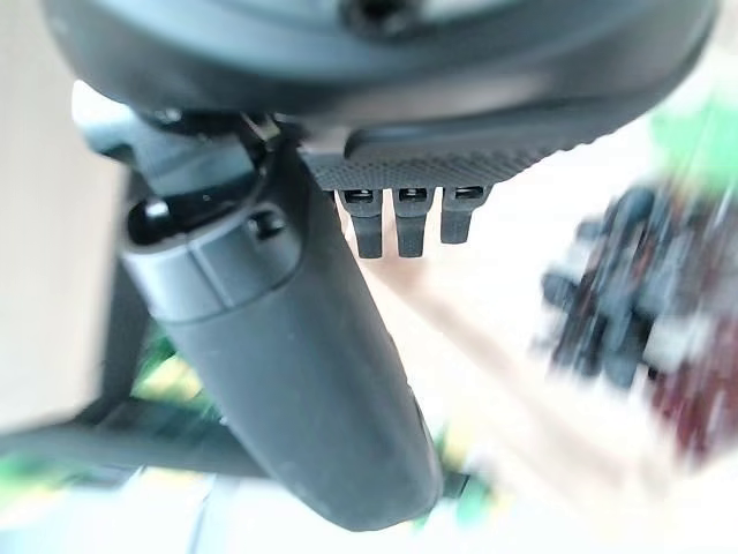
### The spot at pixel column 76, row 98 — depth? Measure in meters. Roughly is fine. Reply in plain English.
0.18 m from the camera.

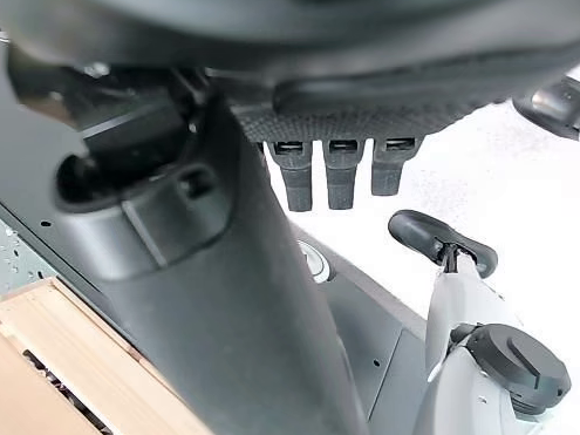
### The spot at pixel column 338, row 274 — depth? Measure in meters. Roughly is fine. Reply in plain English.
0.68 m from the camera.

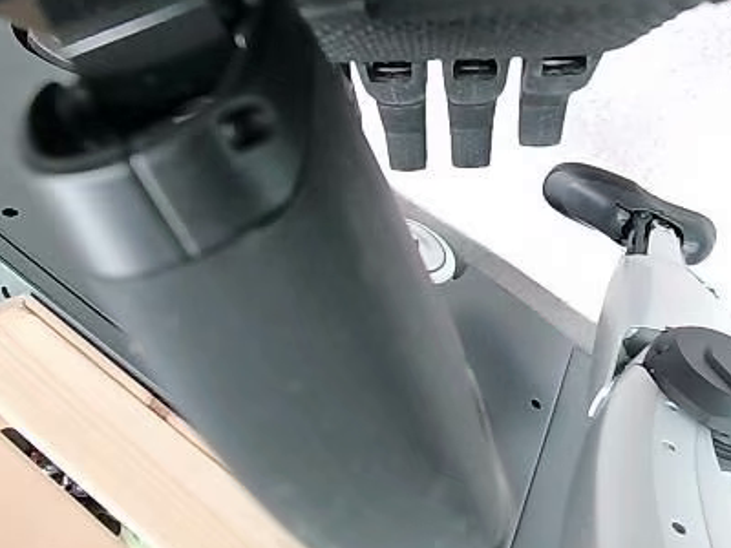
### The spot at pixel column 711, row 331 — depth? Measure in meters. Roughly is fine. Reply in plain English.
0.33 m from the camera.

